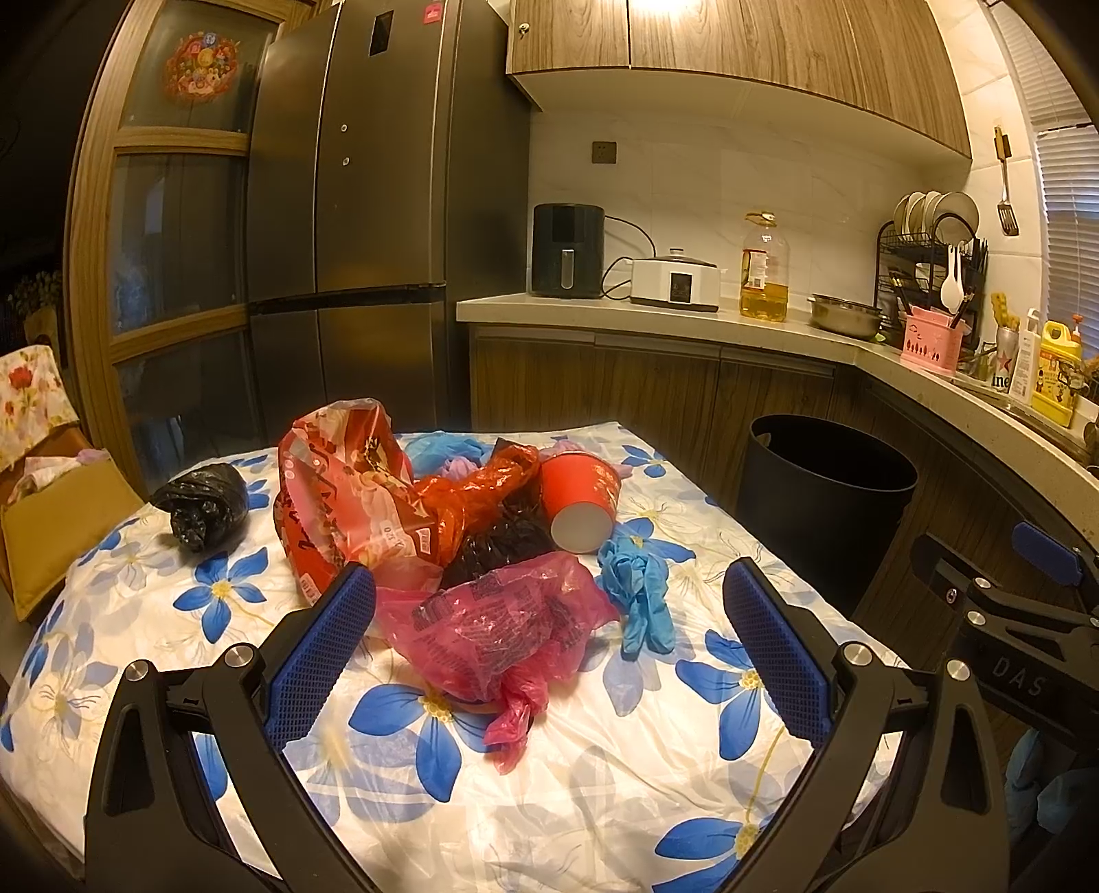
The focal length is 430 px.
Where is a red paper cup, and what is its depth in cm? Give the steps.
Position in the image: (582, 488)
Opposite edges: (542, 503), (617, 503)
Size in pixels = 617 - 542 = 75 px
Physical size ~ 6.2 cm
Distance from the camera = focal length * physical size / size in pixels = 430 * 6.2 / 75 = 35.5 cm
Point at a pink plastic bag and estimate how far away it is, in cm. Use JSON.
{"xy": [498, 637], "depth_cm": 19.6}
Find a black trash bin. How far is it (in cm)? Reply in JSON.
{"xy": [825, 494], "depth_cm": 33.9}
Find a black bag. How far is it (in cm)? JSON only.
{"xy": [207, 500], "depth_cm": 28.5}
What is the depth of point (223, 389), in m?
1.09
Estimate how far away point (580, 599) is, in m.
0.24
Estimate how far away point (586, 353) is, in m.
0.99
